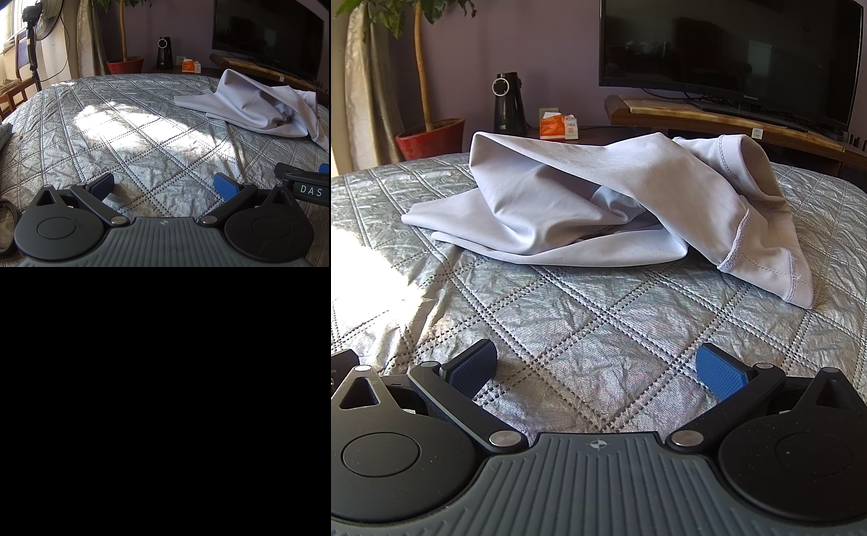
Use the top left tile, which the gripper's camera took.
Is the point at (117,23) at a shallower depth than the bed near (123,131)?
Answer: no
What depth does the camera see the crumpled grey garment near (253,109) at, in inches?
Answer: The depth is 8.1 inches.
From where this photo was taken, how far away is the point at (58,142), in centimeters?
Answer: About 16.8 centimeters.
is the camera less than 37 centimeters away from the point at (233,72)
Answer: yes
